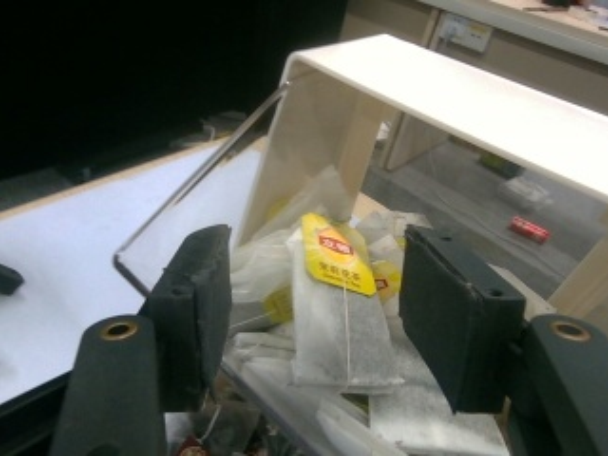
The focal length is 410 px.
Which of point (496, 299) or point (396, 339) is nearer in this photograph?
point (496, 299)

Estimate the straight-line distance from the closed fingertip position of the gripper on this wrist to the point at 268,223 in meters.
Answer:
0.07

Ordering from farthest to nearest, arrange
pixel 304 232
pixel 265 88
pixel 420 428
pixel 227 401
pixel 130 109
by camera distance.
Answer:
pixel 265 88
pixel 130 109
pixel 227 401
pixel 304 232
pixel 420 428

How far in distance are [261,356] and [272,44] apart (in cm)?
115.0

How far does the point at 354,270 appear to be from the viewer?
0.15 meters

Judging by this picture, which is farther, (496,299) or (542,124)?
(542,124)

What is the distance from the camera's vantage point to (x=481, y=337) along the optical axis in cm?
7.5

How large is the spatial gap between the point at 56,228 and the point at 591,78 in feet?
4.65

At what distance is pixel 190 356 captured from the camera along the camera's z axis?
0.07 m

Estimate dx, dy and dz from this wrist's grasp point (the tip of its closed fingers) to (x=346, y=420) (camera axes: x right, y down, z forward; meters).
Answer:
(0.010, 0.049, 0.006)

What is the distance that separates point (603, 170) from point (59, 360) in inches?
13.50

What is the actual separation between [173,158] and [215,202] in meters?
0.40

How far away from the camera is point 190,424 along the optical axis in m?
0.22

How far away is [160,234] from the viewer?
14.2cm

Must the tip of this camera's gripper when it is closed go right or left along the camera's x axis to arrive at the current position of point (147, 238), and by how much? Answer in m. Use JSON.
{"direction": "left", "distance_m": 0.055}

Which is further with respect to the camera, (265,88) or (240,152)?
(265,88)

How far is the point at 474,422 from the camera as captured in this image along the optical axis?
130 mm

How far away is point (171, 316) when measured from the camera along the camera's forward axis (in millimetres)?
70

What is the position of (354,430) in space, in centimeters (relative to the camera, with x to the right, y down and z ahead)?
(1.4, 5.7, 11.7)

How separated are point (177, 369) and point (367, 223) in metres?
0.14

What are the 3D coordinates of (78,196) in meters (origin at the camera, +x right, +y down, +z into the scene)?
(-0.247, -0.034, 0.436)

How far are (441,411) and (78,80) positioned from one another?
3.221ft

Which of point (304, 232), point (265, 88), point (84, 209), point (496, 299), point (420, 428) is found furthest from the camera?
point (265, 88)

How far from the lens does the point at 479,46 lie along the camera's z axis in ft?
4.48

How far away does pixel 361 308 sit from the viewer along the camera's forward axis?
0.14 metres

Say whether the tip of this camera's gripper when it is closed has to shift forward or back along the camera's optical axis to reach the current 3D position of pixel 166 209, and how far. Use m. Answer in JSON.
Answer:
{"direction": "forward", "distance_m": 0.027}

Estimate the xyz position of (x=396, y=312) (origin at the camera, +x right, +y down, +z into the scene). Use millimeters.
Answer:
(35, 33, 162)
